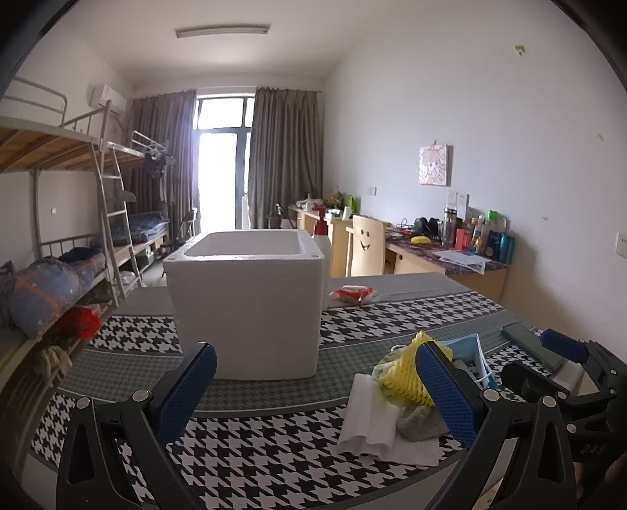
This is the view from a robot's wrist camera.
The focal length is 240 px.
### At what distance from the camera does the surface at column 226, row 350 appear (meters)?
0.257 metres.

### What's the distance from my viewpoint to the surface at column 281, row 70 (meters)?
2.827 metres.

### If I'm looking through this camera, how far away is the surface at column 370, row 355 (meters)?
0.342 metres.

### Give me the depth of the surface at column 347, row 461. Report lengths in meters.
0.177 metres.

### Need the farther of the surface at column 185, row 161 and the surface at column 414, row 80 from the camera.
The surface at column 185, row 161.

